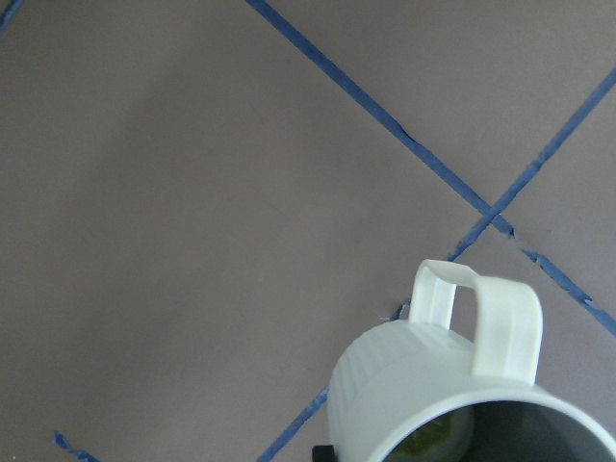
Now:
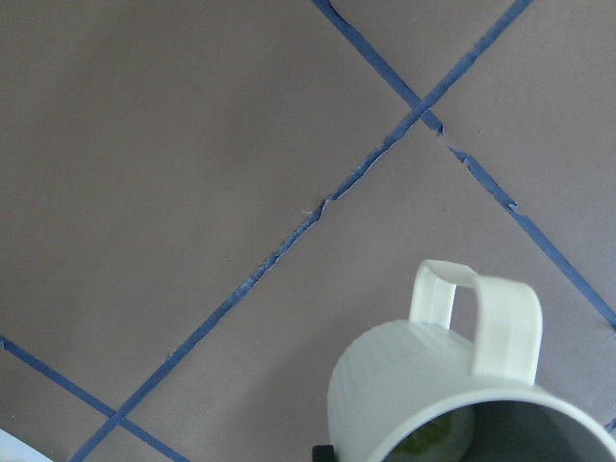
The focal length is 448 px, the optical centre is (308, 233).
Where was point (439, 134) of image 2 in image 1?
[510, 237]
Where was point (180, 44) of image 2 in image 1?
[264, 171]
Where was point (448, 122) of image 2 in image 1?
[518, 225]
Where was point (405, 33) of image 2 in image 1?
[472, 147]
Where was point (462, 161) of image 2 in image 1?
[534, 260]
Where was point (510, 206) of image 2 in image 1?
[586, 301]
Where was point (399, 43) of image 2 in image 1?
[467, 157]
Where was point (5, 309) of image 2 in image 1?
[93, 424]
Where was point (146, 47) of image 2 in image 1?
[233, 175]
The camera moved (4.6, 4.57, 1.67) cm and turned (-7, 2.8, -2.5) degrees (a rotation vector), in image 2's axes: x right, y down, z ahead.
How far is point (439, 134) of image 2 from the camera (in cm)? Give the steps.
In image 1: (510, 237)
Lens distortion: small
Corrected for the turn = (510, 237) rotated by (7, -2.8, 2.5) degrees = (486, 191)
Parallax in y = 191 - 134 = 57 px
Pixels from centre = 191 - 233 = -42 px
Depth = (focal length * move down - pixels from centre * move ahead) / parallax = (448 * 4.57 - (-42) * 1.67) / 57 = (2047.36 - (-70.14)) / 57 = 2117.5 / 57 = 37.1 cm
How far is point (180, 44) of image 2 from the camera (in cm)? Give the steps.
In image 1: (264, 171)
Lens distortion: small
Corrected for the turn = (264, 171) rotated by (7, -2.8, 2.5) degrees = (244, 111)
Parallax in y = 111 - 44 = 67 px
Pixels from centre = 111 - 233 = -122 px
Depth = (focal length * move down - pixels from centre * move ahead) / parallax = (448 * 4.57 - (-122) * 1.67) / 67 = (2047.36 - (-203.74)) / 67 = 2251.1 / 67 = 33.6 cm
